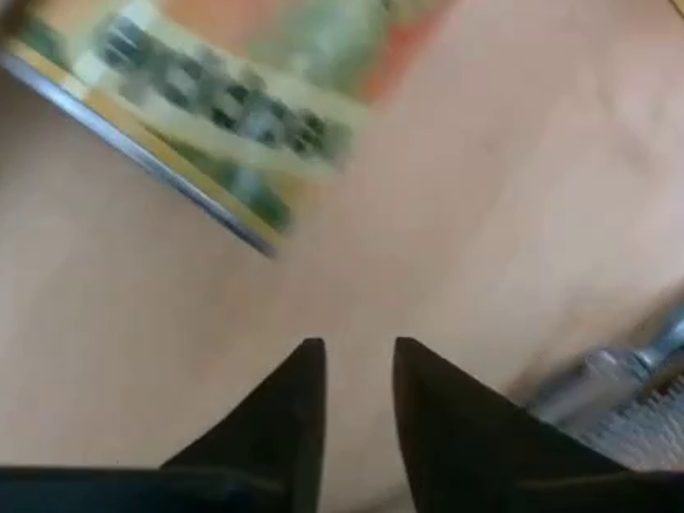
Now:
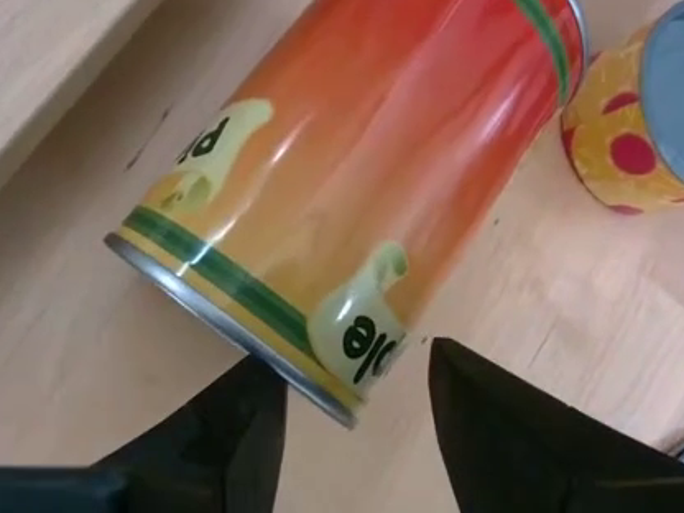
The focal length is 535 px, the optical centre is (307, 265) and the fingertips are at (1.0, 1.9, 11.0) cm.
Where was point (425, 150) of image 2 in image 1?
out of view
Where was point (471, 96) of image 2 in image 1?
out of view
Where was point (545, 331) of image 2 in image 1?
[610, 145]
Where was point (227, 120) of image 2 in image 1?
out of view
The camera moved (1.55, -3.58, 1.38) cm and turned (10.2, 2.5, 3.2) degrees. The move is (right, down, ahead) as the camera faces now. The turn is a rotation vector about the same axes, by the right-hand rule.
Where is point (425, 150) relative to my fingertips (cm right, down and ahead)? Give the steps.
Same point in image 1: out of view, so can't triangulate
Depth: about 9.4 cm
Right of the camera = (x - centre x) * depth / focal length = (425 - 307) * 9.4 / 535 = 2.1 cm
Down from the camera = (y - centre y) * depth / focal length = (150 - 265) * 9.4 / 535 = -2.0 cm
From the fingertips = (right, down, depth) - fingertips = (2.1, -2.0, 9.4) - (1.0, 1.9, 11.0) = (1.1, -3.9, -1.6) cm
Between the fingers? no
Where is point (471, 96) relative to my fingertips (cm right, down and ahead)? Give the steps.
Same point in image 1: out of view, so can't triangulate
Depth: about 9.7 cm
Right of the camera = (x - centre x) * depth / focal length = (471 - 307) * 9.7 / 535 = 3.0 cm
Down from the camera = (y - centre y) * depth / focal length = (96 - 265) * 9.7 / 535 = -3.1 cm
From the fingertips = (right, down, depth) - fingertips = (3.0, -3.1, 9.7) - (1.0, 1.9, 11.0) = (2.0, -5.0, -1.3) cm
Between the fingers? no
